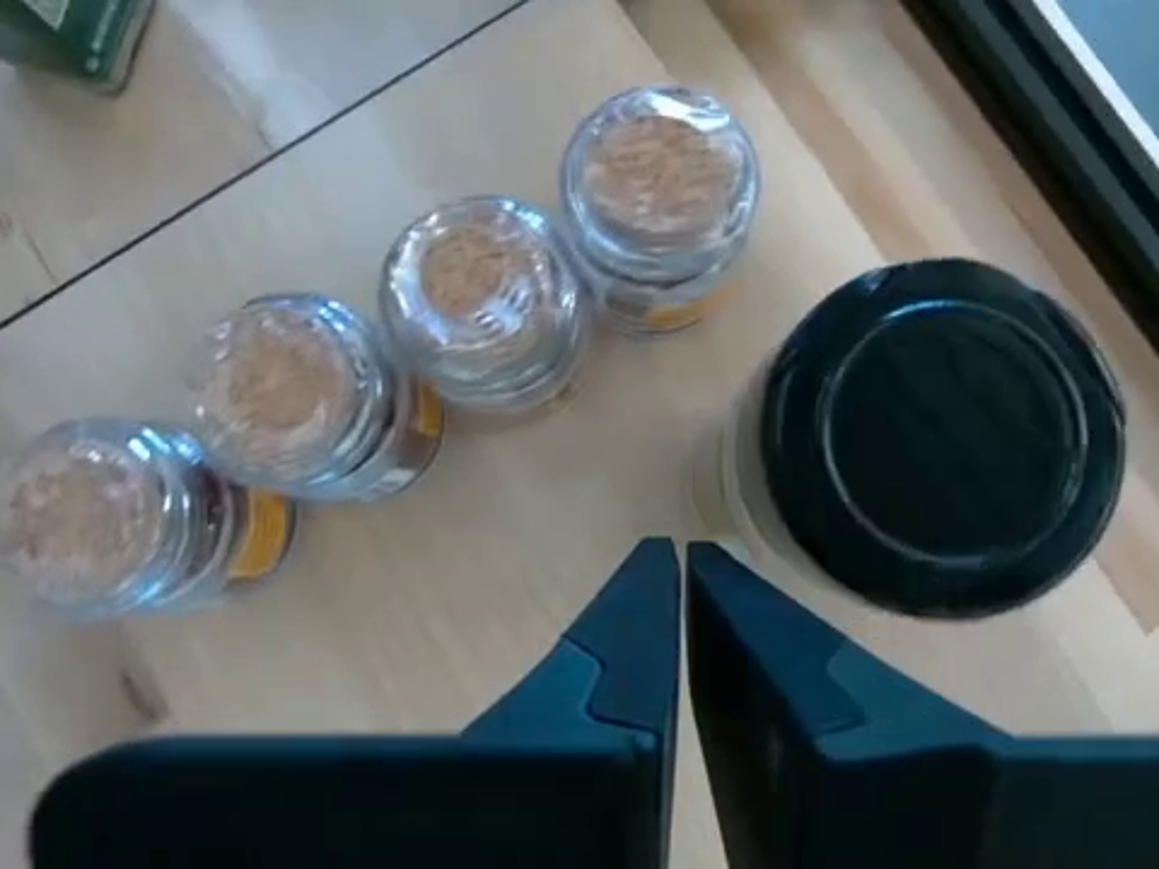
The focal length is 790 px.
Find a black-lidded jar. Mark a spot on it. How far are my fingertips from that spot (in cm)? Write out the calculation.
Where the fingertips would meet: at (685, 570), depth: about 10.9 cm
Black-lidded jar: at (938, 440), depth: about 9.4 cm
Forward = object depth - fingertip depth = 9.4 - 10.9 = -1.5 cm
Right of the fingertips: about 2.9 cm
Down from the fingertips: about -1.8 cm
Total distance = sqrt(forward^2 + right^2 + down^2) = sqrt((-1.5)^2 + 2.9^2 + (-1.8)^2) = 3.7 cm
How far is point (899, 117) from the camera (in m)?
0.256
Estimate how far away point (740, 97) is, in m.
0.257
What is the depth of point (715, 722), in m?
0.085
